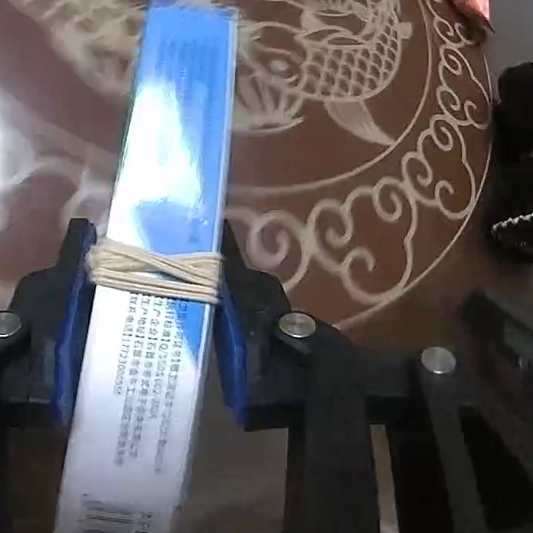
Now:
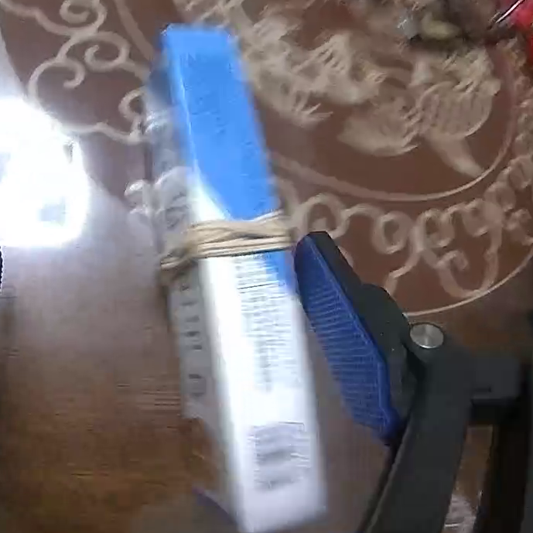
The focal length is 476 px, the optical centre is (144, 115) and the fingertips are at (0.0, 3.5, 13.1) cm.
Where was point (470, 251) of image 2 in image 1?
[379, 245]
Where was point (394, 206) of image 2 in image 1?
[277, 202]
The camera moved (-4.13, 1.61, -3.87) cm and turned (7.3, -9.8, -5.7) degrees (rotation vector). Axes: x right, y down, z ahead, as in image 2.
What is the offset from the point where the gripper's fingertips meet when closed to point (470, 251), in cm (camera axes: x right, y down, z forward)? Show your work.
In image 1: (379, 245)
Lens distortion: too large to triangulate
Depth by eye ≈ 17.6 cm
Right of the camera ≈ 15.1 cm
Down from the camera ≈ 6.3 cm
Offset = (right, down, depth) − fingertips = (15.1, 6.3, 17.6) − (0.0, 3.5, 13.1) = (15.1, 2.8, 4.5) cm
Would the fingertips close on that exact spot? no
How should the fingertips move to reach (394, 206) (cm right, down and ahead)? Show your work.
In image 1: (277, 202)
Lens distortion: too large to triangulate
Depth by eye ≈ 18.2 cm
Right of the camera ≈ 10.8 cm
Down from the camera ≈ 3.9 cm
Offset = (right, down, depth) − fingertips = (10.8, 3.9, 18.2) − (0.0, 3.5, 13.1) = (10.8, 0.4, 5.1) cm
Would the fingertips close on that exact spot? no
